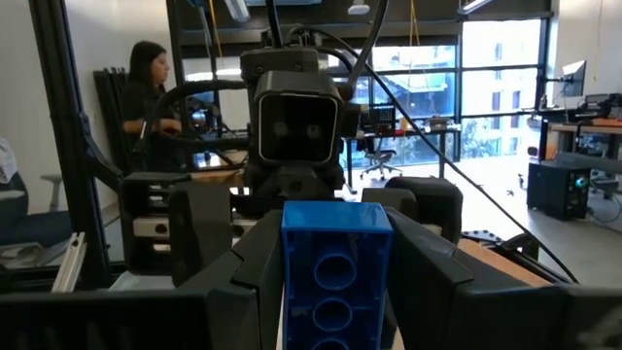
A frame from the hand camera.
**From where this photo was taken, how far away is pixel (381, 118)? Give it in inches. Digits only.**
150.4

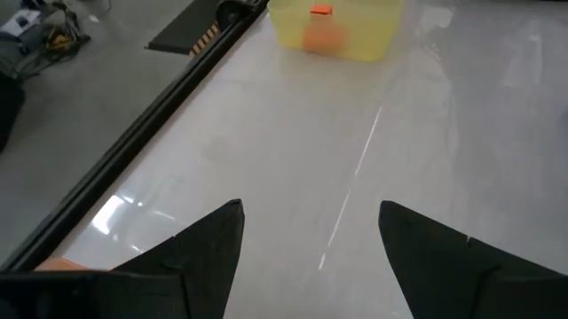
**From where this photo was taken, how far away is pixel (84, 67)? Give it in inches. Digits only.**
87.5

